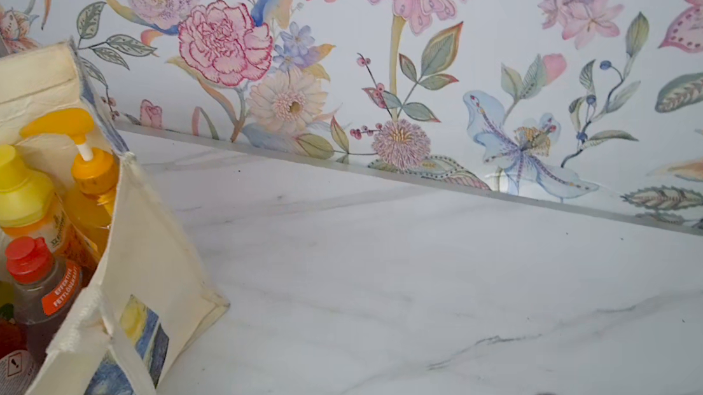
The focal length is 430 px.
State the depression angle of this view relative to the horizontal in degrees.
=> 46 deg
